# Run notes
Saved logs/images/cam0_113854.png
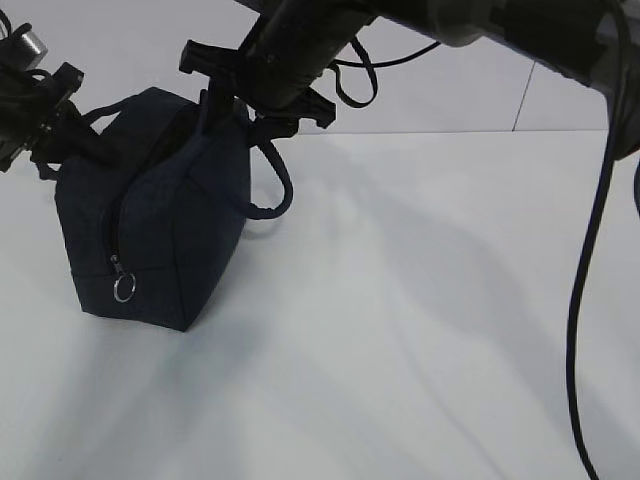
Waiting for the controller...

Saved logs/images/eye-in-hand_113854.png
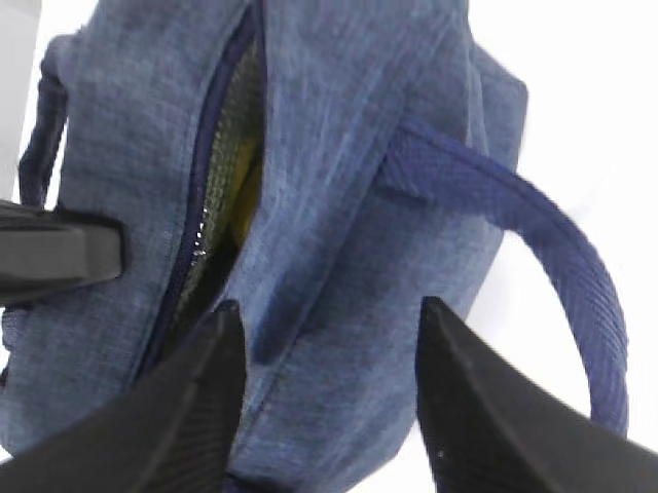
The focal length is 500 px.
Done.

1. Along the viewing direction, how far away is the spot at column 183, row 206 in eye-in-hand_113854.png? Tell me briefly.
205 millimeters from the camera.
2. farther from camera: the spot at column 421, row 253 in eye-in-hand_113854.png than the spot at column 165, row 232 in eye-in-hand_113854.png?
no
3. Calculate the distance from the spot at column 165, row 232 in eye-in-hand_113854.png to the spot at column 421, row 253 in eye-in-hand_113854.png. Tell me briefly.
I'd say 113 millimeters.
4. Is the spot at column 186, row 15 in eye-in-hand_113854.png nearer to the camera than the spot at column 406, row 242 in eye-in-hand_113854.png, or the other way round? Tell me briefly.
Closer: the spot at column 406, row 242 in eye-in-hand_113854.png
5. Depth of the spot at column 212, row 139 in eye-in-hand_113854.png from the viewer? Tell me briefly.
That's 192 millimeters.
